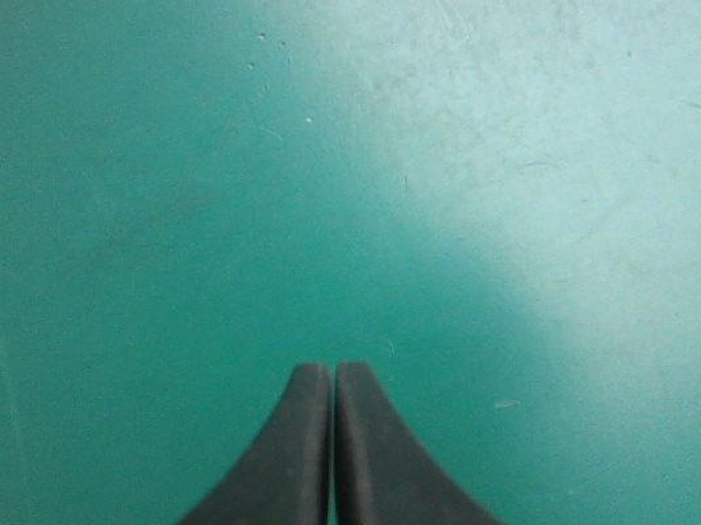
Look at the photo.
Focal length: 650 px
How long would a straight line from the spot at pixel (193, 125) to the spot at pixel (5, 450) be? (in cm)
It's about 17.5cm.

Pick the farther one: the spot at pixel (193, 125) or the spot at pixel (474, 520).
That would be the spot at pixel (193, 125).

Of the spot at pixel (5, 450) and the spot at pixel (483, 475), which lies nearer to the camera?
The spot at pixel (483, 475) is nearer the lens.

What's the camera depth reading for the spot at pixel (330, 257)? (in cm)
Estimated at 27.2cm.

